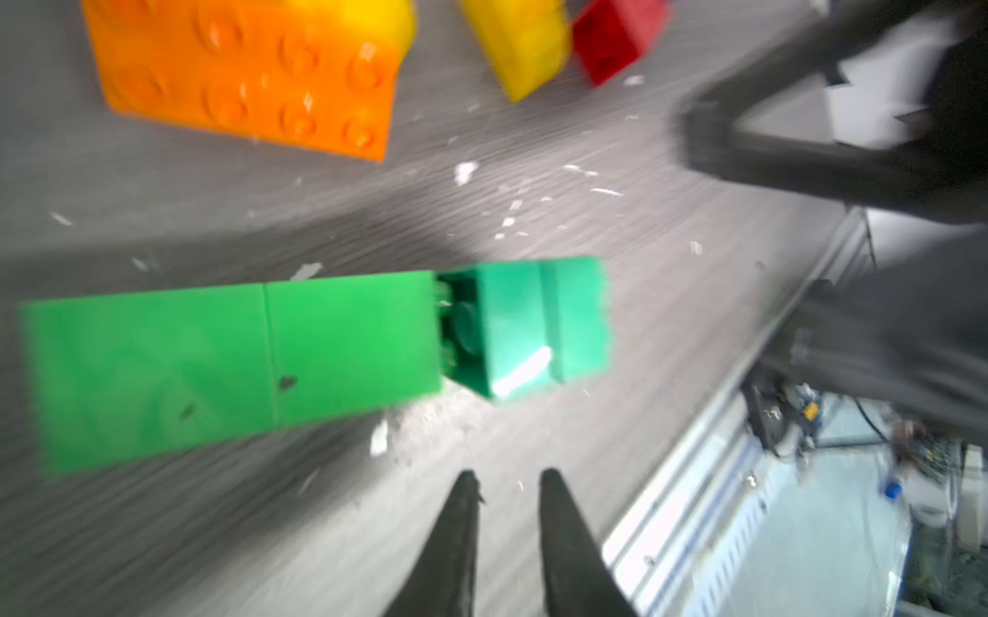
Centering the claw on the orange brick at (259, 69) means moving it 0.06 m left and 0.10 m up.
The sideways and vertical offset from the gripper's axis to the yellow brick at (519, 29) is 0.01 m right and 0.12 m up.
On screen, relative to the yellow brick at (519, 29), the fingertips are lower.
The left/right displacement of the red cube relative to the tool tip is 0.05 m right.
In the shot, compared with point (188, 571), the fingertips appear higher.
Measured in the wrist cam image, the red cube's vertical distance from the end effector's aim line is 0.12 m up.
